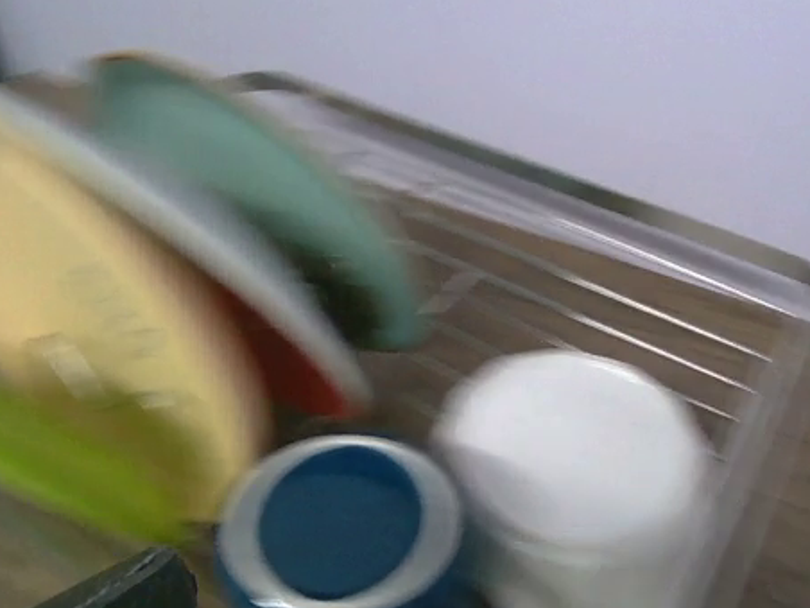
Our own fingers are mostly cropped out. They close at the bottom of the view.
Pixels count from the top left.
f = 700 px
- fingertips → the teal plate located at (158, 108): 11.8 inches
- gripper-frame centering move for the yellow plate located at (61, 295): left 7.9 inches; down 1.5 inches
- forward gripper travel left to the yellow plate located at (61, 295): 8.1 inches
